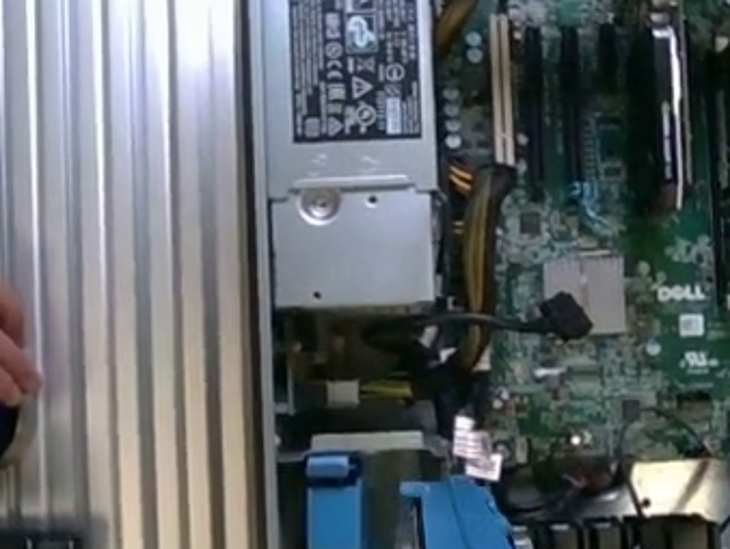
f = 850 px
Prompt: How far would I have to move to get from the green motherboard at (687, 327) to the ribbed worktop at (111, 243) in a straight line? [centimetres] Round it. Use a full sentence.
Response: Measured point to point, the green motherboard at (687, 327) and the ribbed worktop at (111, 243) are 34 centimetres apart.

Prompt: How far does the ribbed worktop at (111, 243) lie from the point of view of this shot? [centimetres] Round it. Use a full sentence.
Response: The z-distance from the camera to the ribbed worktop at (111, 243) is 52 centimetres.

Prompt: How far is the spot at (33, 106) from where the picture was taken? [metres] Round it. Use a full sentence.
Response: From the lens, the spot at (33, 106) is about 0.53 metres away.

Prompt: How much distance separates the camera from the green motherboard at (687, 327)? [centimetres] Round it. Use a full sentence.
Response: The green motherboard at (687, 327) is at a depth of 47 centimetres.

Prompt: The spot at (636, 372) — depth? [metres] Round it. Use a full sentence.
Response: Measured from the camera, the spot at (636, 372) is 0.47 metres away.

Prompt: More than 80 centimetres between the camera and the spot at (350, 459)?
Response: no

